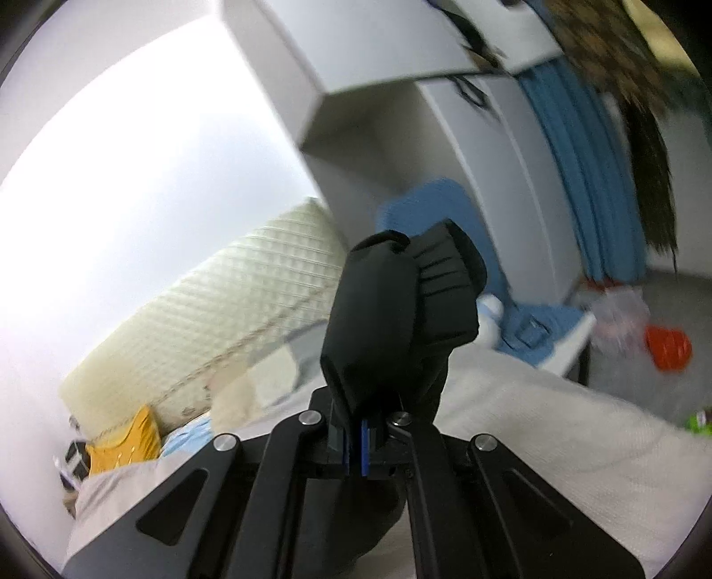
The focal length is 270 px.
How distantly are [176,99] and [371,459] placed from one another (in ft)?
4.919

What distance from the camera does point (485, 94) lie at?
783mm

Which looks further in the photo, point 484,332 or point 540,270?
point 540,270

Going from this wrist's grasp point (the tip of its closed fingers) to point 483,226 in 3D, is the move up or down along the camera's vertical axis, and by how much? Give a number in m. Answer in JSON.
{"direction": "up", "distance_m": 0.269}

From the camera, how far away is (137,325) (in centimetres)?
90.6

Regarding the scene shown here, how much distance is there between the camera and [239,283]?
39.72 inches

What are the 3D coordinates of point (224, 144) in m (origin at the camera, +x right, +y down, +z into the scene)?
(-0.568, -0.661, 0.975)

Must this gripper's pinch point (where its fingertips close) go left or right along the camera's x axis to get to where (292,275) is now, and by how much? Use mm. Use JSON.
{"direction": "left", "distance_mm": 243}

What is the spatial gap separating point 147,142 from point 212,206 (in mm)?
513

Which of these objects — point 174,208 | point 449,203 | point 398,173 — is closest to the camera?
point 449,203

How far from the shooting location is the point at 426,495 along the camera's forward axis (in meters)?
0.051

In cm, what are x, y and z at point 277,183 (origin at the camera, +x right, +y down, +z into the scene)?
(-33.0, -48.0, 108.4)

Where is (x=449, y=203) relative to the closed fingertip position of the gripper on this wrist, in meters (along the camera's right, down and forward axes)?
(0.302, -0.325, 0.665)

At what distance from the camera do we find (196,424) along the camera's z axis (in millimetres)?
876

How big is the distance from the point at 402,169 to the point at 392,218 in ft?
1.685

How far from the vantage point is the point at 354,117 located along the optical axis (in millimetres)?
918

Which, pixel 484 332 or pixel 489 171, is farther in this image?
pixel 489 171

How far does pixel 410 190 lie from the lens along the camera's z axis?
3.825 feet

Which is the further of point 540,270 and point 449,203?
point 540,270

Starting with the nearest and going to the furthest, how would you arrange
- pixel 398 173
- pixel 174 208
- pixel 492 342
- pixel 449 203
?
pixel 492 342 < pixel 449 203 < pixel 174 208 < pixel 398 173

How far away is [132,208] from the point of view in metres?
0.875

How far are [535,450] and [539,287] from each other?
0.902 meters

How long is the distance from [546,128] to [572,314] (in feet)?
3.194

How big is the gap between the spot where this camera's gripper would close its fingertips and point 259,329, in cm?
100.0

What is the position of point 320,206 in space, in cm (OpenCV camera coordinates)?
(-14.0, -36.7, 109.8)

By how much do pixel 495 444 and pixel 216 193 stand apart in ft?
4.014

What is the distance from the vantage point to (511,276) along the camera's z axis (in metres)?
0.904
